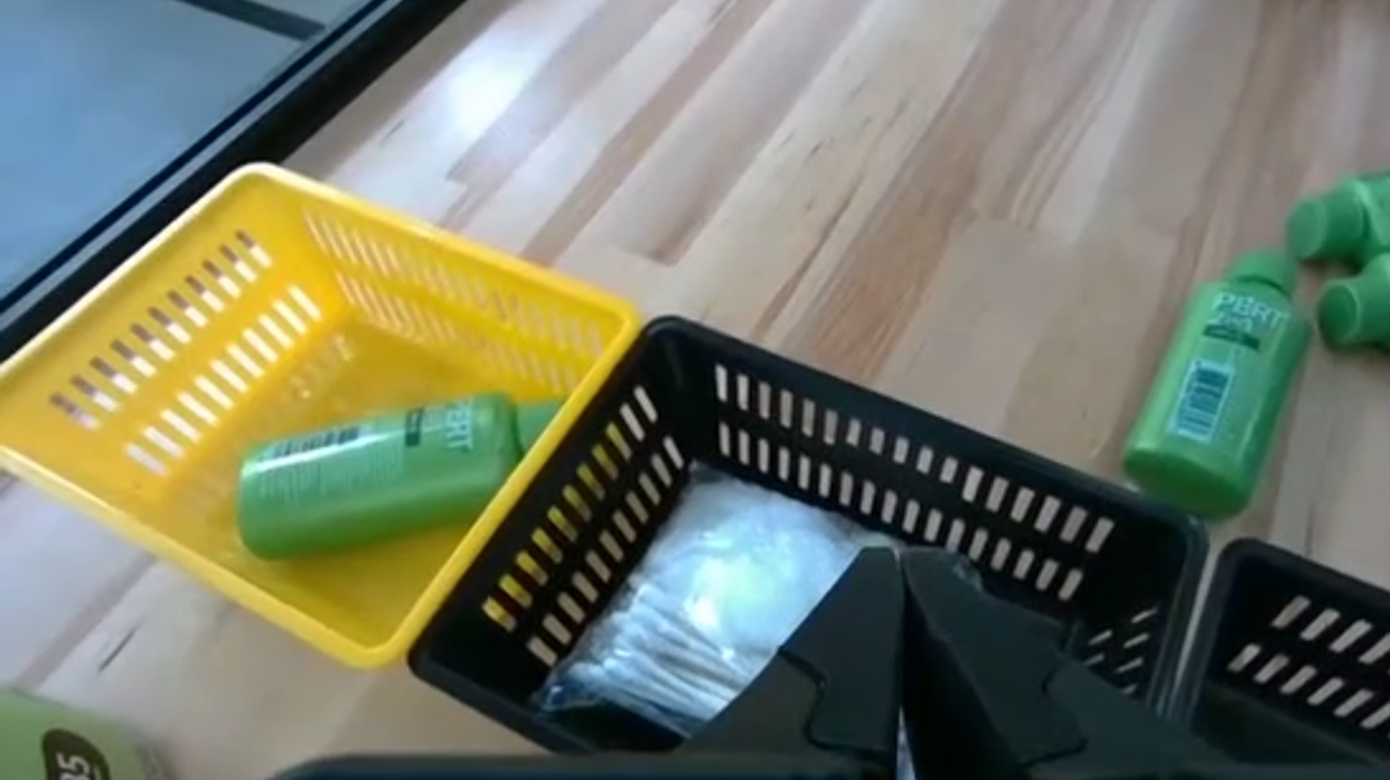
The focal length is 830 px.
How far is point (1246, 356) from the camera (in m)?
0.252
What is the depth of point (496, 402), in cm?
24.8
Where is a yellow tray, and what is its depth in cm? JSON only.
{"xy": [301, 313], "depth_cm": 28.1}
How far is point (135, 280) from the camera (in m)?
0.240
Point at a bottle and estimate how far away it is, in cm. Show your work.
Position in the image: (1205, 428)
Endpoints: (1168, 353), (1282, 403)
Apparent size = √((1282 − 1168)² + (403 − 353)²) = 124 px
Physical size ≈ 3.6 cm
Depth = focal length × physical size ÷ apparent size = 830 × 3.6 ÷ 124 = 24.1 cm
